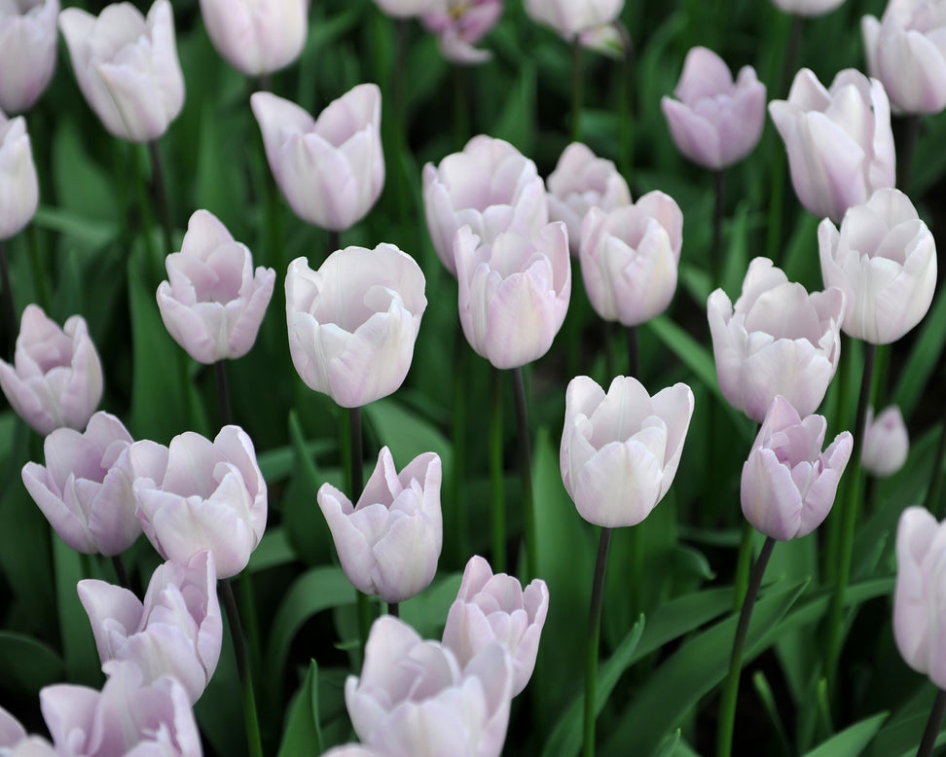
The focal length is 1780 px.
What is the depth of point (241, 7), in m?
0.887
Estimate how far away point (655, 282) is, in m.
0.770
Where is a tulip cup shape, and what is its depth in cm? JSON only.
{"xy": [775, 342], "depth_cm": 69.3}
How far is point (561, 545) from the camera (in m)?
0.846
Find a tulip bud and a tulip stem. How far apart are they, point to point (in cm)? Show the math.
Tulip bud: at (354, 322), depth ≈ 72.5 cm
Tulip stem: at (738, 655), depth ≈ 71.9 cm
Gap across the image ≈ 20.6 cm
Depth gap = 72.5 − 71.9 = 0.6 cm
Distance = √(gap across the image² + depth gap²) = √(20.6² + 0.6²) = 20.6 cm
